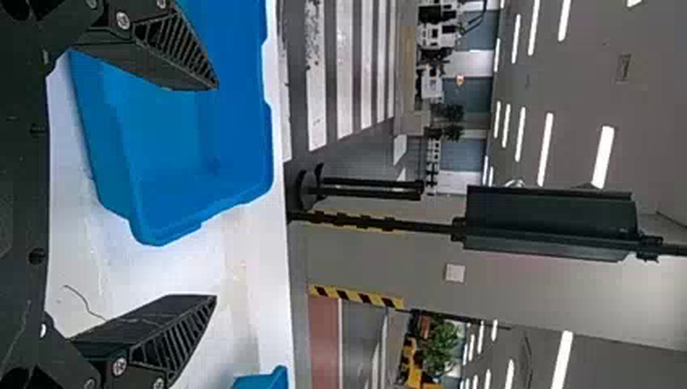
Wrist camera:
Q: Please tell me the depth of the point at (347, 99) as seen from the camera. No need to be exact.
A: 367 centimetres.
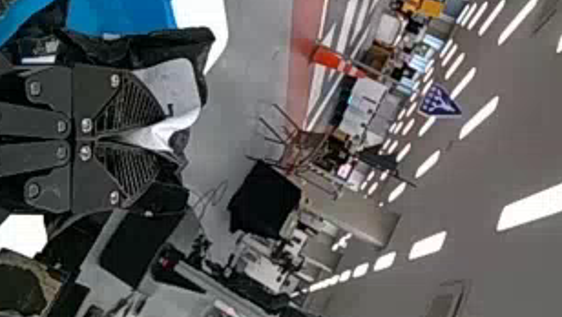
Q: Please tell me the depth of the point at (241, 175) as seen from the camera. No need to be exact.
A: 479 centimetres.
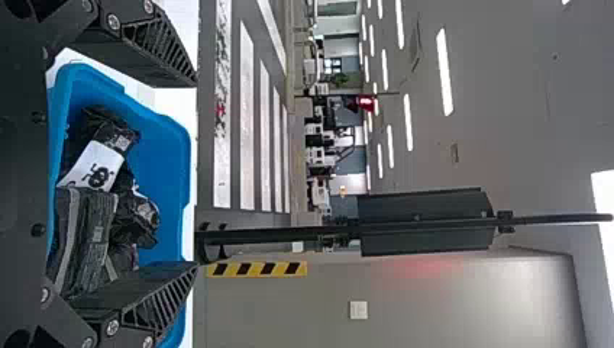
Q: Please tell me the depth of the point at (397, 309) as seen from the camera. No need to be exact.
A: 229 centimetres.
